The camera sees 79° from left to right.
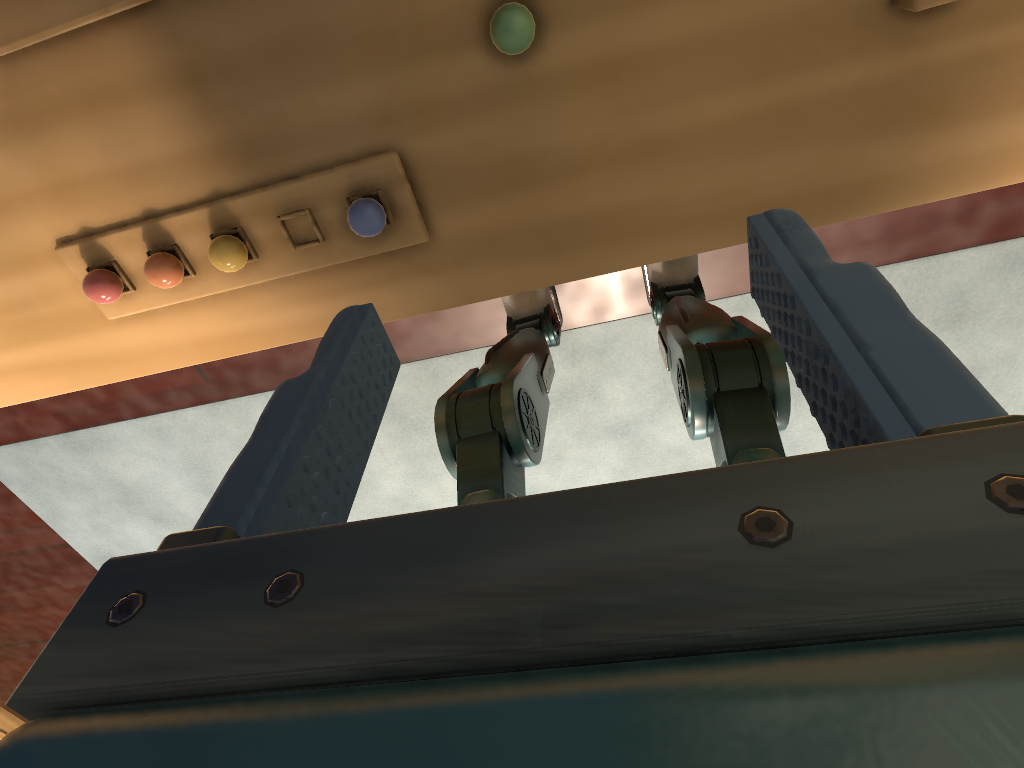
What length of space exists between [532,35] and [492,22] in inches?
0.56

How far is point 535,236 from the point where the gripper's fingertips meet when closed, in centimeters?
12.5

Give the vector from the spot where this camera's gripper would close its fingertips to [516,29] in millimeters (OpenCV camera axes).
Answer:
(-9, -98, 57)

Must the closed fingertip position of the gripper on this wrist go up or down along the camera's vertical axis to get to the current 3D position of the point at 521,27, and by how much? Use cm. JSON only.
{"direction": "up", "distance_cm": 9.9}

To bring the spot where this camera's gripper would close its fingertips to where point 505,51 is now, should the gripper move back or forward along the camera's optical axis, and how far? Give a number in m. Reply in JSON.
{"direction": "forward", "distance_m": 0.064}

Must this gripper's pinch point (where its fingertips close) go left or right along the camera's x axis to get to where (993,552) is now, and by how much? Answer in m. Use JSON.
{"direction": "right", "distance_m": 0.028}

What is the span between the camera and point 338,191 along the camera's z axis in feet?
0.843

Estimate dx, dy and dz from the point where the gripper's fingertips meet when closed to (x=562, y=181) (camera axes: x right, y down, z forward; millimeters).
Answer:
(10, -62, 102)

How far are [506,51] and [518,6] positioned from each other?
0.046ft

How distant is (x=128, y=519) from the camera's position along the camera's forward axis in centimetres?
161.1

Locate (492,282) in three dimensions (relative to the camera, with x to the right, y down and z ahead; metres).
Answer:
(-0.009, -0.047, 0.283)

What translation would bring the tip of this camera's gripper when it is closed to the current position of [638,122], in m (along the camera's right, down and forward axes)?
(0.038, -0.079, 0.087)

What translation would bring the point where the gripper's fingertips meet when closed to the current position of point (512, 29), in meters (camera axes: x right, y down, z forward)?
(-0.011, -0.098, 0.057)

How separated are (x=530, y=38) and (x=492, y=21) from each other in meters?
0.014

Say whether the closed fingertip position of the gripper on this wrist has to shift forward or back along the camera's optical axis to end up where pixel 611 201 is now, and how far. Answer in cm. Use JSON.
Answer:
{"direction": "forward", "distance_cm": 10.6}

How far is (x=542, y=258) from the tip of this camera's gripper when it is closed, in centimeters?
12.8

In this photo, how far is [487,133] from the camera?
24.3 centimetres

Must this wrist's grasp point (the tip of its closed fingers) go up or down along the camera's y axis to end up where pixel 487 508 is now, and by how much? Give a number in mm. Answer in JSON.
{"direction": "down", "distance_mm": 35}

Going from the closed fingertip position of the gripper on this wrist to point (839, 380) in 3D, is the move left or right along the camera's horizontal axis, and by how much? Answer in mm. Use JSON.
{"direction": "right", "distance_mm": 38}

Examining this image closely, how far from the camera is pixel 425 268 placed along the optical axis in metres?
0.281
